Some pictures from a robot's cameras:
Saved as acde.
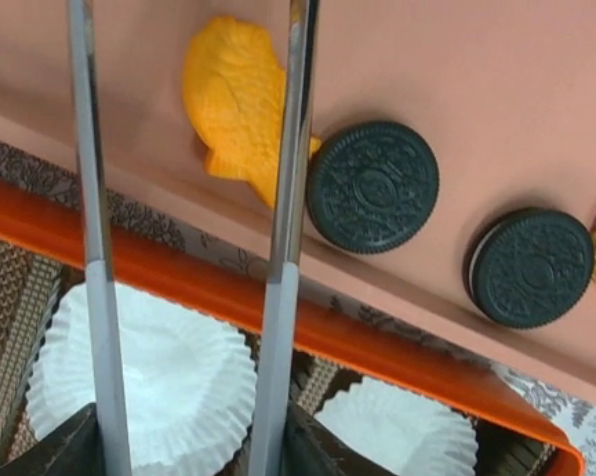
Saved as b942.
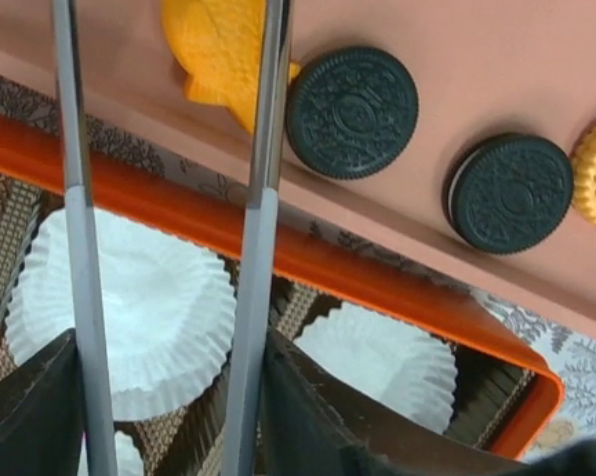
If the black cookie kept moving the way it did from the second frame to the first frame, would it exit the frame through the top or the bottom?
the bottom
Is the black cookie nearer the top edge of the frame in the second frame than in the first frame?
yes
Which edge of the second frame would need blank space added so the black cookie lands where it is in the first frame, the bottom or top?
top
